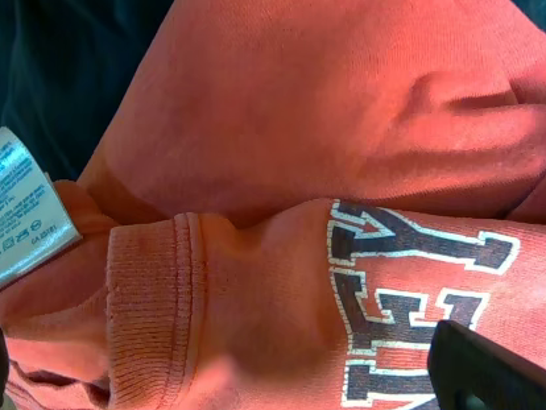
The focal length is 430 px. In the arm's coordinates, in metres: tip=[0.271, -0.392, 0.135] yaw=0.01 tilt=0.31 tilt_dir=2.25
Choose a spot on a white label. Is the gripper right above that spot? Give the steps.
White label: at (9, 228)
Spot straight below the gripper: (219, 344)
Error right in the picture ≈ -0.055 m
Error up in the picture ≈ 0.025 m
Picture right, in the arm's axes = (cos(yaw), sin(yaw)) = (cos(0.01), sin(0.01)) = (1.000, 0.010)
Picture up, in the arm's axes = (-sin(yaw), cos(yaw)) = (-0.010, 1.000)
Move = error right × picture right + error up × picture up = -0.055 × (1.000, 0.010) + 0.025 × (-0.010, 1.000) = (-0.055, 0.024) m
Goal = tip + move = (0.271, -0.392) + (-0.055, 0.024) = (0.216, -0.368) m
Distance to move = √((-0.055)² + 0.024²) = 0.060 m
Lined up (within 0.02 m)? 0.060 ≥ 0.02, so no
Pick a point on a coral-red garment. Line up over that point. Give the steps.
Coral-red garment: at (348, 91)
Spot straight below the gripper: (219, 344)
Error right in the picture ≈ 0.029 m
Error up in the picture ≈ 0.060 m
Picture right, in the arm's axes = (cos(yaw), sin(yaw)) = (cos(0.01), sin(0.01)) = (1.000, 0.010)
Picture up, in the arm's axes = (-sin(yaw), cos(yaw)) = (-0.010, 1.000)
Move = error right × picture right + error up × picture up = 0.029 × (1.000, 0.010) + 0.060 × (-0.010, 1.000) = (0.028, 0.060) m
Goal = tip + move = (0.271, -0.392) + (0.028, 0.060) = (0.299, -0.332) m
Distance to move = √(0.028² + 0.060²) = 0.066 m
Lined up to begin with (within 0.02 m)? 0.066 ≥ 0.02, so no
